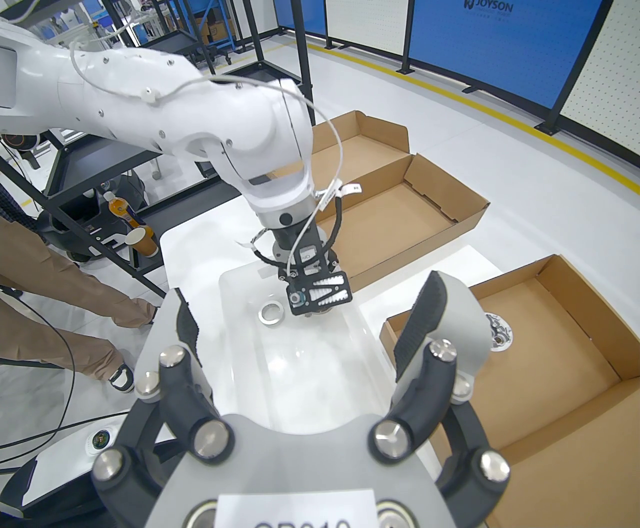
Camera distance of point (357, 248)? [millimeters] 508 millimetres
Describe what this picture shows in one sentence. A gripper in the foreground faces a white robot arm reaching over a pale tray that holds a small ring-shaped part, with open cardboard boxes nearby and a person's legs at the left.
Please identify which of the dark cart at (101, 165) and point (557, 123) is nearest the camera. The dark cart at (101, 165)
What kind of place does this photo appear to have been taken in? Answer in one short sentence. It appears to be an indoor robotics lab or industrial workspace.
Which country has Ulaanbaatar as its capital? Mongolia
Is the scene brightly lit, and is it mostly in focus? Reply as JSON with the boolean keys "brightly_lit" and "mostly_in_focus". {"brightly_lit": true, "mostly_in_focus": true}
